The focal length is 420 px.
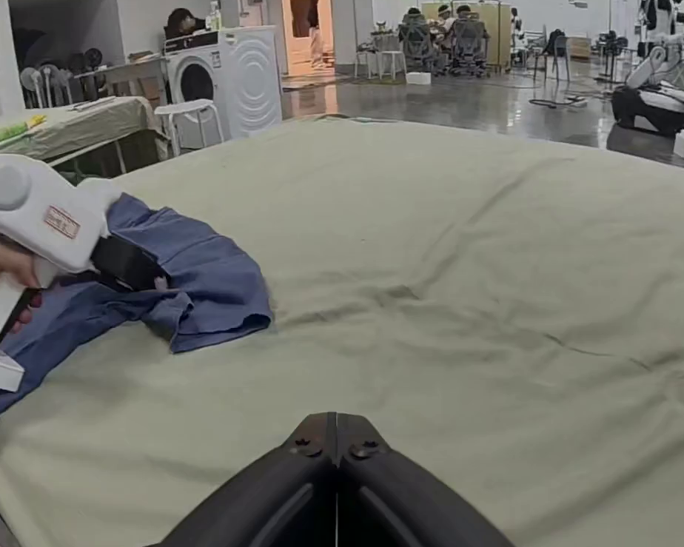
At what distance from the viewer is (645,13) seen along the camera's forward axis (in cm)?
255.8

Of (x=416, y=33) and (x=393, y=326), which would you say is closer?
(x=393, y=326)

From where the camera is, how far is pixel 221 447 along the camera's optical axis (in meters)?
0.259

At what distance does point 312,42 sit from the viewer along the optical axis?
24.446ft

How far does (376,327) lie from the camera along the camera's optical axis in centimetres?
36.3

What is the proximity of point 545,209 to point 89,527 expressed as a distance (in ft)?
2.067

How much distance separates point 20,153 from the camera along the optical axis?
1.185m

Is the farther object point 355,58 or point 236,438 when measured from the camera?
point 355,58

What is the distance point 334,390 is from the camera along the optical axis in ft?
0.993

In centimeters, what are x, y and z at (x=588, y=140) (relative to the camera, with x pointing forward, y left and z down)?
(281.9, -192.8, -101.1)

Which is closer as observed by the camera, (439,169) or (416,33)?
(439,169)

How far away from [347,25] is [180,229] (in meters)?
7.485

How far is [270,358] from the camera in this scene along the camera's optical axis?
0.336 m

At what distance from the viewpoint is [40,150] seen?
49.06 inches

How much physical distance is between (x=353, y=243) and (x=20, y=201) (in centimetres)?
35.9

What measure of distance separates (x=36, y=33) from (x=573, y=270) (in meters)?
8.412

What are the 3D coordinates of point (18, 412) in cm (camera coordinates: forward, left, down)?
(27.5, 27.1, 12.2)

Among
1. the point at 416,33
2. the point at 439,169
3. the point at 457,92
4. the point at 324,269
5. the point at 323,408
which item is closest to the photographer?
the point at 323,408

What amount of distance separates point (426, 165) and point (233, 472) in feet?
2.180

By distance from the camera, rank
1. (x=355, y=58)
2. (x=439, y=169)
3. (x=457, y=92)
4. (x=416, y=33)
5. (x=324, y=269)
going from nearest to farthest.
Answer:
(x=324, y=269) → (x=439, y=169) → (x=457, y=92) → (x=416, y=33) → (x=355, y=58)

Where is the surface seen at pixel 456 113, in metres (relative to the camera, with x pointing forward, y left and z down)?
(3.760, -1.106, -1.525)

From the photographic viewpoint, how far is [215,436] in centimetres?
26.8

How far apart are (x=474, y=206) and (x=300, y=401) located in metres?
0.409
